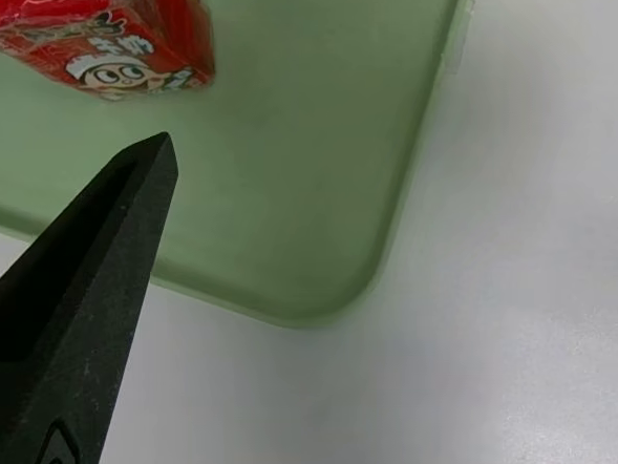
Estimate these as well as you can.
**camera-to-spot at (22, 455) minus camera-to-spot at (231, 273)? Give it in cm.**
About -20.3 cm

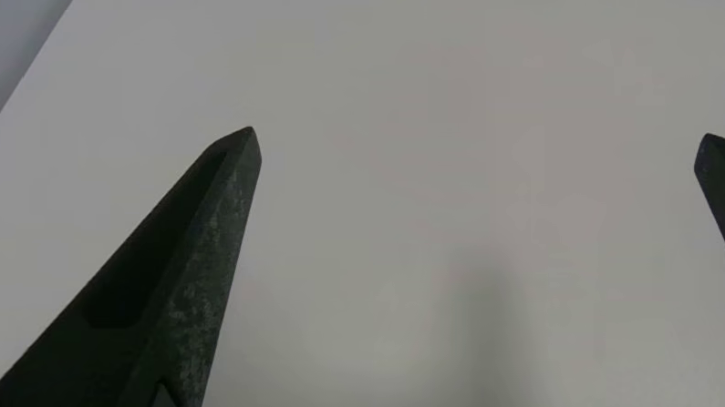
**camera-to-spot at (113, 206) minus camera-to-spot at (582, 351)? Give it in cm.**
About 7.5 cm

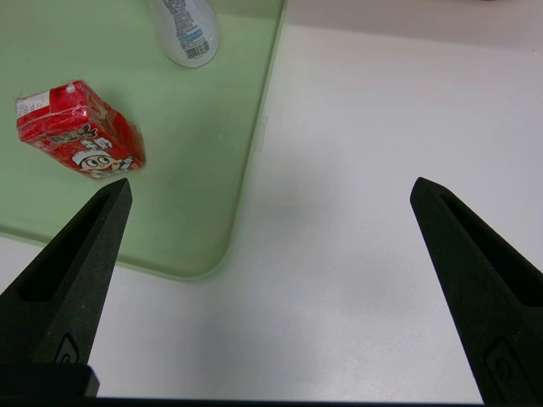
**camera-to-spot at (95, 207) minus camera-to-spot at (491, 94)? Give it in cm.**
About -19.8 cm

